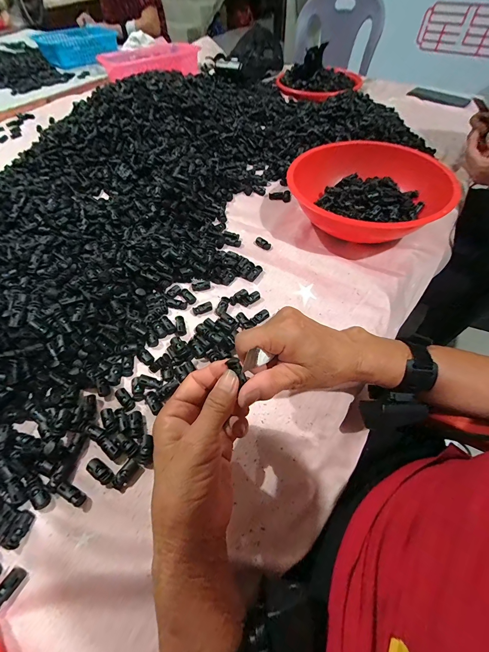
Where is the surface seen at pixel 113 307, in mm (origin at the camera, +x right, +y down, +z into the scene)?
(-171, -24, 366)

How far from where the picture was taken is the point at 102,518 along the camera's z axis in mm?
260

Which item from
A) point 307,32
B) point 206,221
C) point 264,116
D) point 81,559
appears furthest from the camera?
point 307,32

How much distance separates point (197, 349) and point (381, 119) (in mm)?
597

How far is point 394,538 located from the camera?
0.727ft

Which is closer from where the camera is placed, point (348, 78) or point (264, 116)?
point (264, 116)

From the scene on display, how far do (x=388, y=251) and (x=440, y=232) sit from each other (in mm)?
138

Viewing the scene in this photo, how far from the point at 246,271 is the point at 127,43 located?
1242mm

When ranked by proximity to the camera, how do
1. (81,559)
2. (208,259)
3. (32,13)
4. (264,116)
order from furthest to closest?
(32,13) > (264,116) > (208,259) > (81,559)

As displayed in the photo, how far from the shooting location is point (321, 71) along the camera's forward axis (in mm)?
783

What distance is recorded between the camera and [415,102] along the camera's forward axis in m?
0.74

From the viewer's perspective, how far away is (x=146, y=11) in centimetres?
114.8

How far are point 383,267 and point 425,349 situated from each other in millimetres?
180

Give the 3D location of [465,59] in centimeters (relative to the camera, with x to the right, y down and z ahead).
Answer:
(108.2, -130.7, 138.0)

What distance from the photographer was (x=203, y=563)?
0.18 metres

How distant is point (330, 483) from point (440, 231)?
460 millimetres

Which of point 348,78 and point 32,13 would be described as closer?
point 348,78

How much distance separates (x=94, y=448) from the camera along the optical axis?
29.6 cm

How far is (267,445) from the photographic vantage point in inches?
11.35

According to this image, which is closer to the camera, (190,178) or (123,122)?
(190,178)

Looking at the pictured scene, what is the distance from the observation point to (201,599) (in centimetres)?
17.4

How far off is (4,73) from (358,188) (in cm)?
124.9

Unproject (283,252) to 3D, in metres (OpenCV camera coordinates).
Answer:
(0.062, -0.117, 0.450)
